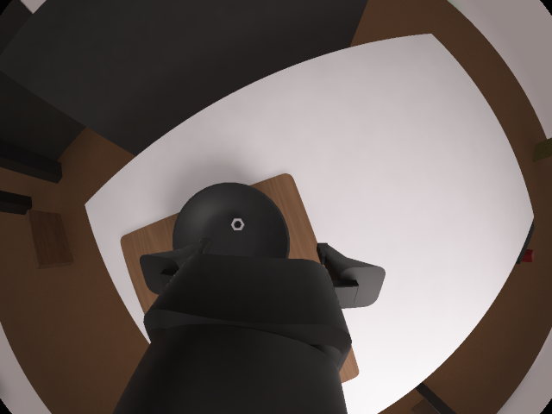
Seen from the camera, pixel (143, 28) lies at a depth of 28.2 centimetres.
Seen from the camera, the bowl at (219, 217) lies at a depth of 29.2 centimetres.
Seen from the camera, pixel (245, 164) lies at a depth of 30.8 centimetres.
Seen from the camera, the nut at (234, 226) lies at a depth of 28.2 centimetres.
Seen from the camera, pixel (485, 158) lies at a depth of 32.1 centimetres.
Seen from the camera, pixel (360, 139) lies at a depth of 31.6 centimetres.
